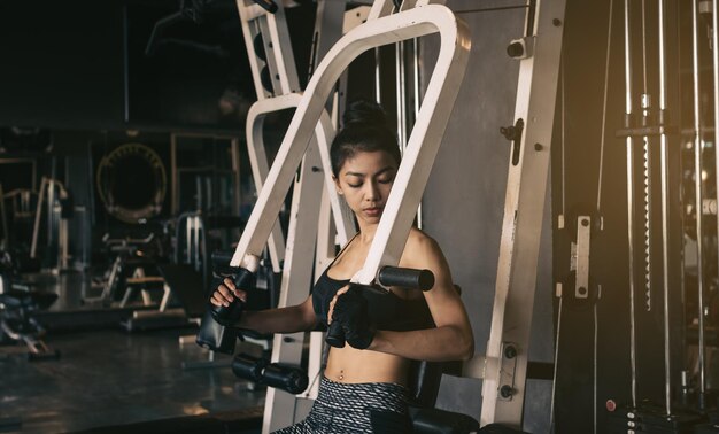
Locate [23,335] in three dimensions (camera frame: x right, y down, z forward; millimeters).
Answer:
(-2623, 928, 6777)

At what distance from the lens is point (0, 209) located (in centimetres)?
1211

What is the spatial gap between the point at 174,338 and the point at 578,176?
5.64 m

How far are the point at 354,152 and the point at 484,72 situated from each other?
1.38m

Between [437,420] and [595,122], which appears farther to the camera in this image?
[595,122]

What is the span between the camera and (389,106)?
475 cm

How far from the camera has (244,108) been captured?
319 inches

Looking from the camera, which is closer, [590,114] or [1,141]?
[590,114]

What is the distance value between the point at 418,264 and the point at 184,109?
569cm

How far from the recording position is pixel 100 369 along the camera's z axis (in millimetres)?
6402

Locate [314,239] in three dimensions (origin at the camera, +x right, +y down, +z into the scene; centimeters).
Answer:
(-15, 8, 296)

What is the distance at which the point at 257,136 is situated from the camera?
3.20 metres

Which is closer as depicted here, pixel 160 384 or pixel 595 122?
pixel 595 122

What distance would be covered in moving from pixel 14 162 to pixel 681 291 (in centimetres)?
1190

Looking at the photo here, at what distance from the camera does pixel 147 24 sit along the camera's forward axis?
23.9 ft

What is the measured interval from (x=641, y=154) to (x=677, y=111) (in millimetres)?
180

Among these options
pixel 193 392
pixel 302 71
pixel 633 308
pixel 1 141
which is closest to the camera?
pixel 633 308

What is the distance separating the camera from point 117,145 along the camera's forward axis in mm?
11852

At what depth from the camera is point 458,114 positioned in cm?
349

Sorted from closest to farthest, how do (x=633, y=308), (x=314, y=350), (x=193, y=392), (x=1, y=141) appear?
(x=633, y=308)
(x=314, y=350)
(x=193, y=392)
(x=1, y=141)

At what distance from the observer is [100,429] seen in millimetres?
2957

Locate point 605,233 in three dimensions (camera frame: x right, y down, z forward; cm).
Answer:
(80, 5, 282)

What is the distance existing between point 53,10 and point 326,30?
4.98 m
